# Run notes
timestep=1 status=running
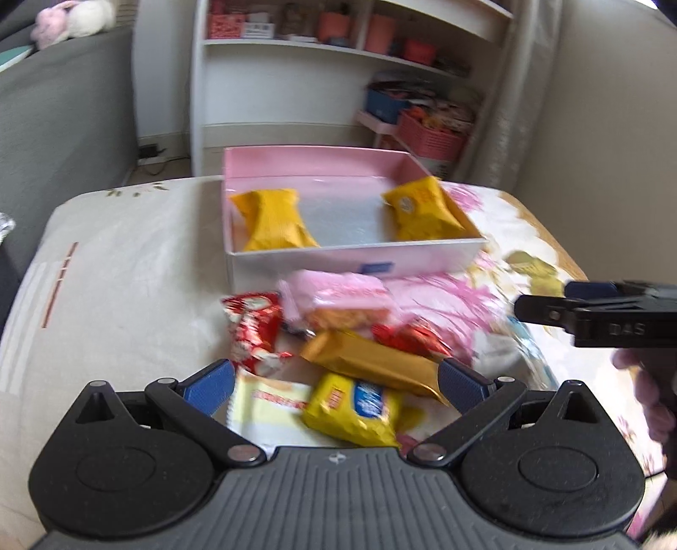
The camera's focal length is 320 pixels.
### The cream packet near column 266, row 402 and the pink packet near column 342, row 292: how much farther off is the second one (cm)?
5.6 centimeters

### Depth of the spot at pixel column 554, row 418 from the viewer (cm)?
6.3 centimeters

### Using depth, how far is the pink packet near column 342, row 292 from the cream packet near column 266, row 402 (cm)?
9.6 centimeters

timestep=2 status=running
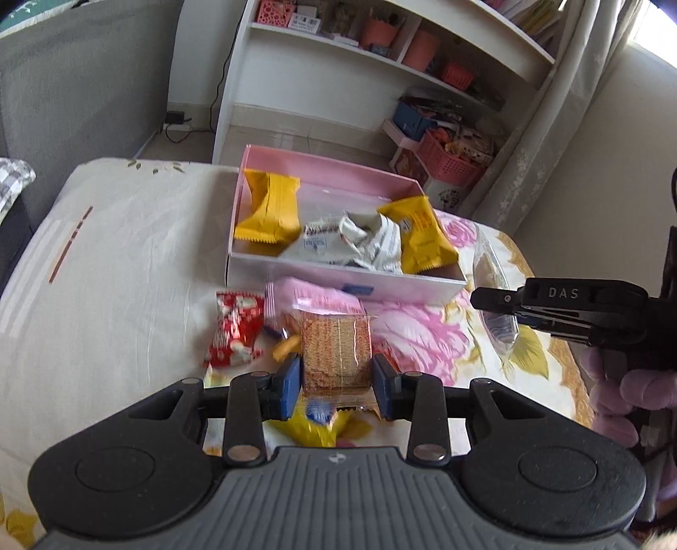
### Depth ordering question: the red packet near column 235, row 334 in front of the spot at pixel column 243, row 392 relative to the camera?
No

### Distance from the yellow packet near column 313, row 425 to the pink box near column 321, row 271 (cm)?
13.2 centimeters

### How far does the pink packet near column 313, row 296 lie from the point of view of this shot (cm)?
26.0 centimeters

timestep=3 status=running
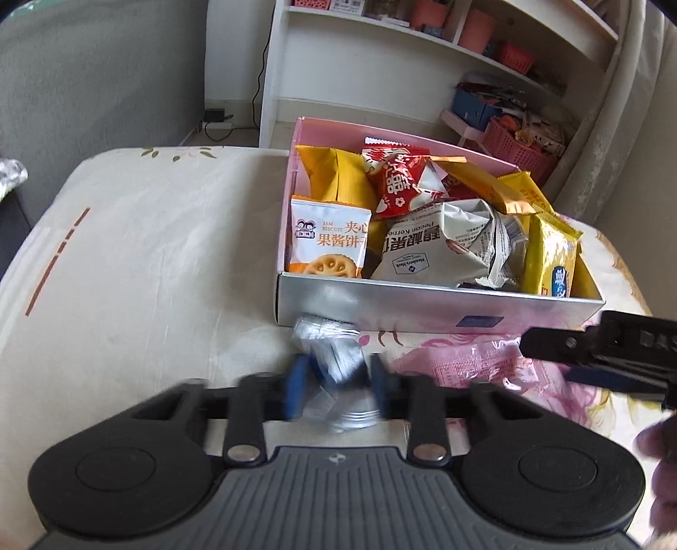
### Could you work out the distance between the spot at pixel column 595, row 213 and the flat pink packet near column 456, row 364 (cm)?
96.5 centimeters

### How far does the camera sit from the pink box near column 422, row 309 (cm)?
17.0 centimeters

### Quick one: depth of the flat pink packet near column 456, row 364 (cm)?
16.7 centimeters

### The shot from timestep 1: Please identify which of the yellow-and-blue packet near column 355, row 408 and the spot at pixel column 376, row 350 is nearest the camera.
The yellow-and-blue packet near column 355, row 408

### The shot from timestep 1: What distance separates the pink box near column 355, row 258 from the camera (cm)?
25.9 centimeters

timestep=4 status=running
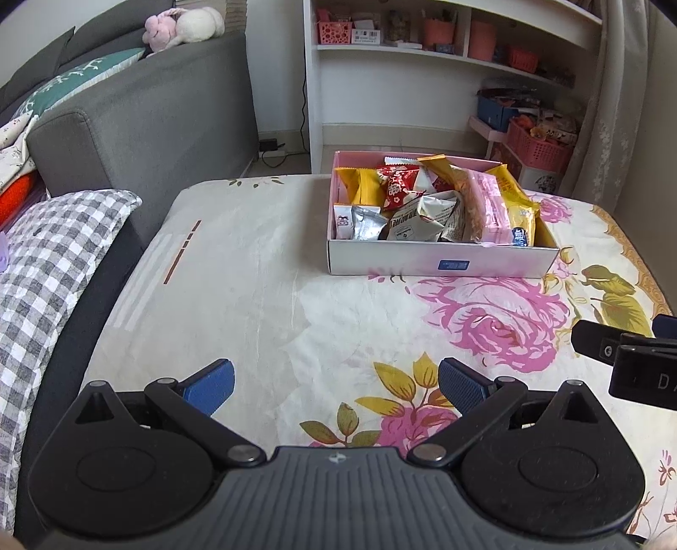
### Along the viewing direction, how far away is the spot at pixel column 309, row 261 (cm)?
33.3 centimeters

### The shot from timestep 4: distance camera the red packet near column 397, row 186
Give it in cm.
31.7 centimeters

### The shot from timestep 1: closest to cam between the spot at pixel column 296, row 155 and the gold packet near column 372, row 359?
The gold packet near column 372, row 359

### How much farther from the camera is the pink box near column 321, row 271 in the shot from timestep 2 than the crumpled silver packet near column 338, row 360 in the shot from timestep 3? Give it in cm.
13.5 centimeters

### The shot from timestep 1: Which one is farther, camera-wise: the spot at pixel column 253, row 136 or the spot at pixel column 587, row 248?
The spot at pixel column 253, row 136

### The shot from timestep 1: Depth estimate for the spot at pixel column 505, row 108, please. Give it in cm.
70.7 centimeters

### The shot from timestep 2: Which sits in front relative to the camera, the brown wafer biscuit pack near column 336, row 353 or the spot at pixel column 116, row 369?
The brown wafer biscuit pack near column 336, row 353

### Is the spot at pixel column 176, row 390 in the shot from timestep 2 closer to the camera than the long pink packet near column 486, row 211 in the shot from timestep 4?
Yes

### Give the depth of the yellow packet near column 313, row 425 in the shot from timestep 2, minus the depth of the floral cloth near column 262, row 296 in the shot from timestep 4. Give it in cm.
-10.1 centimeters

